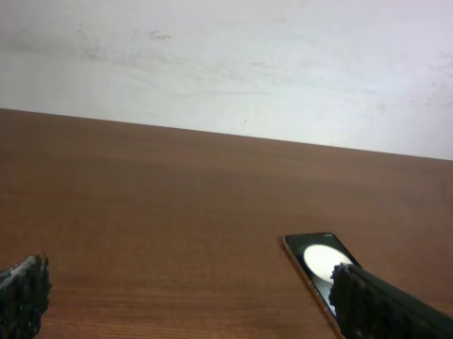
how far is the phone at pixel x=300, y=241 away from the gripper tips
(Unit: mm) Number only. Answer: 307
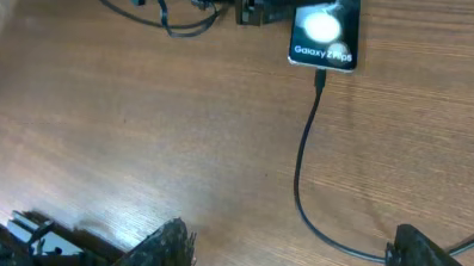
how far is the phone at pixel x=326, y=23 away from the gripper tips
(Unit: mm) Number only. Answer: 341
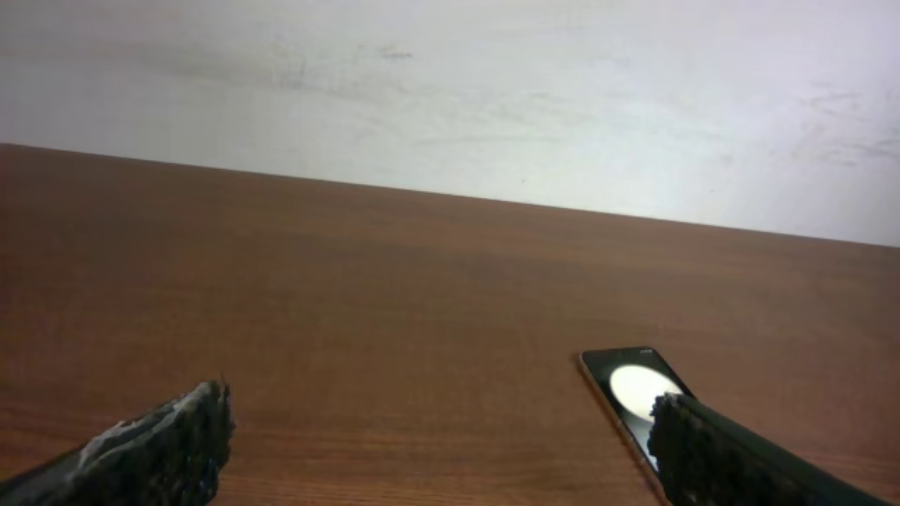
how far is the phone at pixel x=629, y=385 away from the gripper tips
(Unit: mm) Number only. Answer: 291
